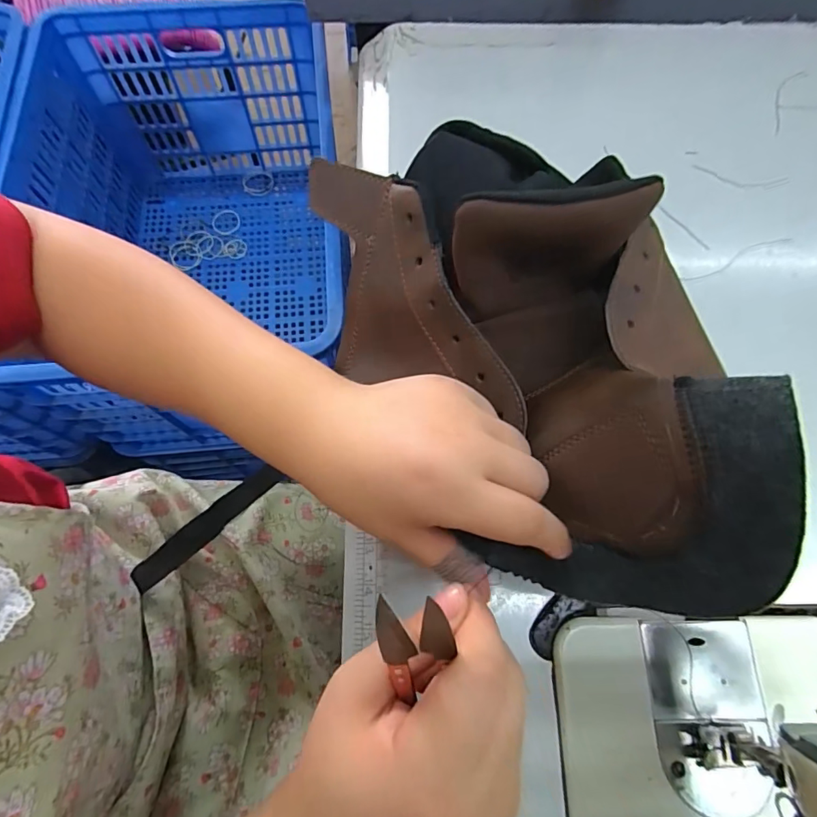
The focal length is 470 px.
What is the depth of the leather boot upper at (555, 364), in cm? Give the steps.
Edges: (434, 131), (745, 617)
Real span ≈ 27.9 cm
Span in the image = √((745 - 434)² + (617 - 131)²) = 577 px
Depth = focal length · real span / span in the image = 470 · 27.9 / 577 = 22.7 cm
